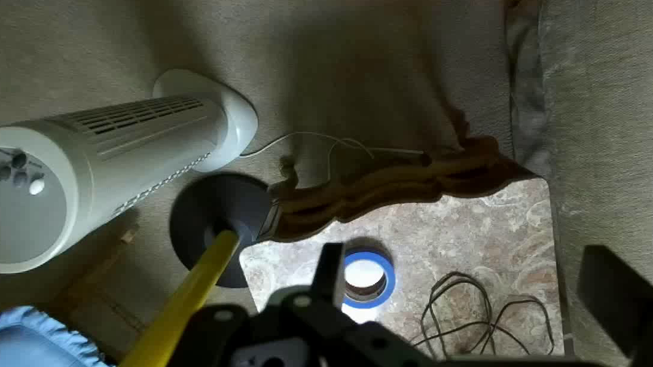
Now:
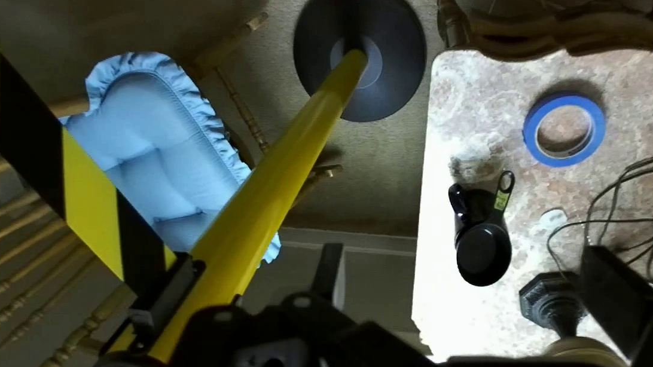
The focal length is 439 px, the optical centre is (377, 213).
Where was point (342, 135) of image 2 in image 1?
[242, 301]
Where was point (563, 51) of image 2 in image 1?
[335, 222]
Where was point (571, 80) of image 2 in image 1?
[353, 239]
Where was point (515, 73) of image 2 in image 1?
[307, 247]
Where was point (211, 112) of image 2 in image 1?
[83, 340]
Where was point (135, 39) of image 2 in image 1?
[26, 276]
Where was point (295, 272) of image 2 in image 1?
out of view
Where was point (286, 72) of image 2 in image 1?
[172, 264]
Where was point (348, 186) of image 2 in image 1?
hidden
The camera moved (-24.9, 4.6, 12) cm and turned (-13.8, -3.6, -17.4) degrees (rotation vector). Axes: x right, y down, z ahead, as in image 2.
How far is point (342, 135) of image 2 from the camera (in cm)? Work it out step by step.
In image 1: (242, 301)
Lens distortion: small
With the camera's turn undone = (242, 301) rotated by (13.8, 3.6, 17.4) degrees = (269, 156)
Parallax in x = 269 - 342 = -73 px
Pixels from centre = 269 - 377 = -108 px
Depth = (focal length * move right - pixels from centre * move ahead) / parallax = (439 * (-24.9) - (-108) * 12) / (-73) = (-10931.1 - (-1296)) / (-73) = -9635.1 / (-73) = 132.0 cm
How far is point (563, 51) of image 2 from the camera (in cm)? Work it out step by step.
In image 1: (335, 222)
Lens distortion: small
With the camera's turn undone = (335, 222) rotated by (13.8, 3.6, 17.4) degrees = (377, 107)
Parallax in x = 377 - 563 = -186 px
Pixels from centre = 377 - 377 = 0 px
Depth = (focal length * move right - pixels from centre * move ahead) / parallax = (439 * (-24.9) - 0 * 12) / (-186) = (-10931.1 - 0) / (-186) = -10931.1 / (-186) = 58.8 cm
